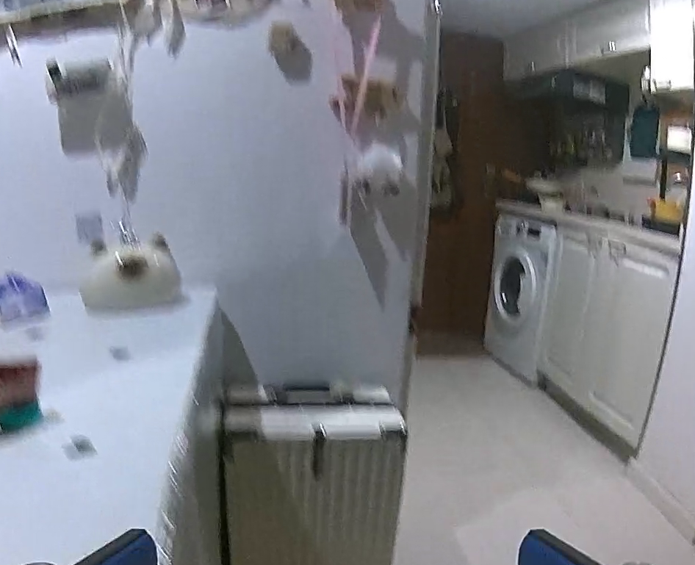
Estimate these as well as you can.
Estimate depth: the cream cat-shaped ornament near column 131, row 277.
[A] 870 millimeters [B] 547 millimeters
A
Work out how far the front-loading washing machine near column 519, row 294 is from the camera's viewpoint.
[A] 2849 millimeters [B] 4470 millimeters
A
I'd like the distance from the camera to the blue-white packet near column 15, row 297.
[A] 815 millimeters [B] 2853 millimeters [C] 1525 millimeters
A
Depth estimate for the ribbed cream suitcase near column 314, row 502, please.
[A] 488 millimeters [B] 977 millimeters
B
